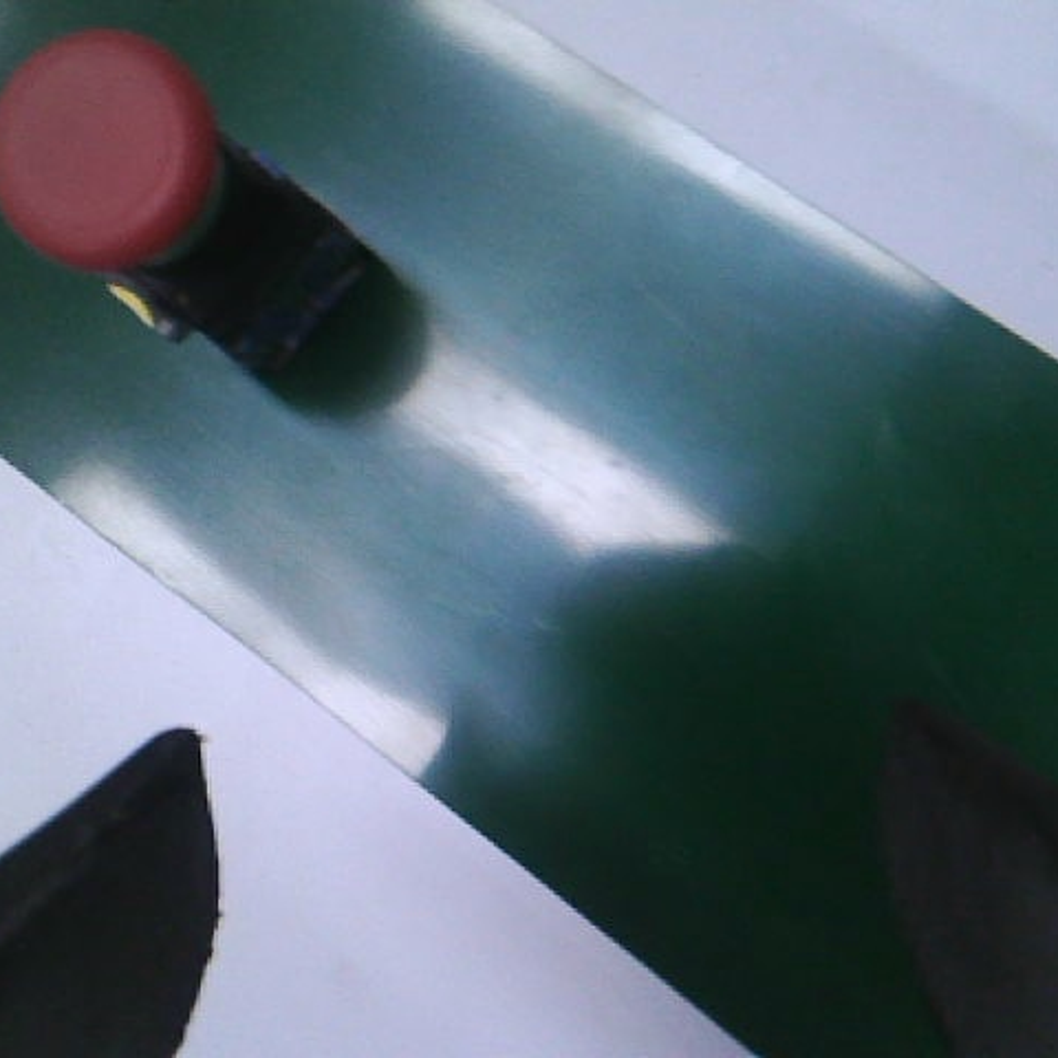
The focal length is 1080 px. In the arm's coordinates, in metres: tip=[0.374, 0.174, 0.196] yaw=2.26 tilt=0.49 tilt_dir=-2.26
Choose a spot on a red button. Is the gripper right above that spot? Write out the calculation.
Red button: at (98, 142)
Where the gripper would land: (614, 719)
Gap right in the image ≈ -0.057 m
Gap up in the image ≈ 0.079 m
Image right, in the arm's axes = (cos(yaw), sin(yaw)) = (cos(2.26), sin(2.26)) = (-0.636, 0.772)
Image up, in the arm's axes = (-sin(yaw), cos(yaw)) = (-0.772, -0.636)
Move = gap right × image right + gap up × image up = -0.057 × (-0.636, 0.772) + 0.079 × (-0.772, -0.636) = (-0.025, -0.094) m
Target = tip + move = (0.374, 0.174) + (-0.025, -0.094) = (0.349, 0.080) m
Length of the move = √((-0.025)² + (-0.094)²) = 0.097 m
Lined up (within 0.02 m)? 0.097 ≥ 0.02, so no
